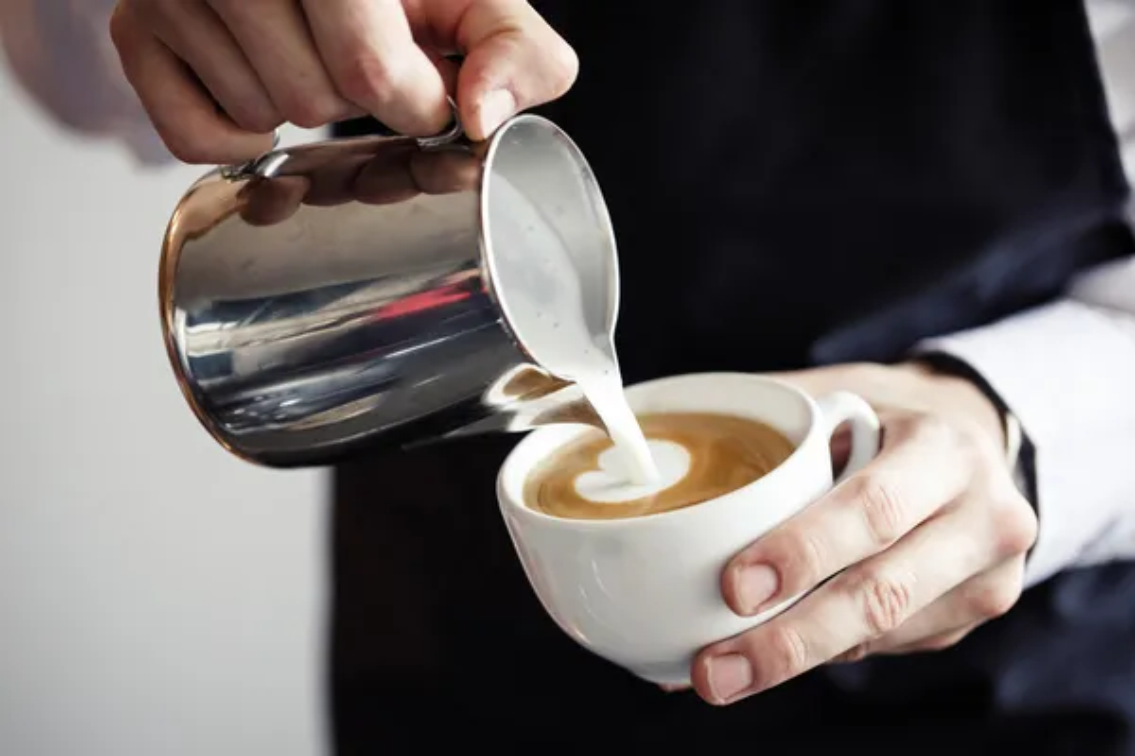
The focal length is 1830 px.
**Report the longest visible dimension of the stainless steel milk pitcher at pixel (390, 290). Give it in centimeters. A rough figure will do.**
12 cm

**Looking at the picture, what's the actual width of the stainless steel milk pitcher at pixel (390, 290)? Give it in centimeters. A rough figure will do.**
8 cm

**Straight-line distance, the white coffee cup at pixel (680, 547) to the stainless steel milk pitcher at pixel (390, 290)? Give it in centimeters. A rough figure will do.**
11 cm

**Tell me how wide the white coffee cup at pixel (680, 547) is. Give it in centimeters. A rough figure will do.**
11 cm

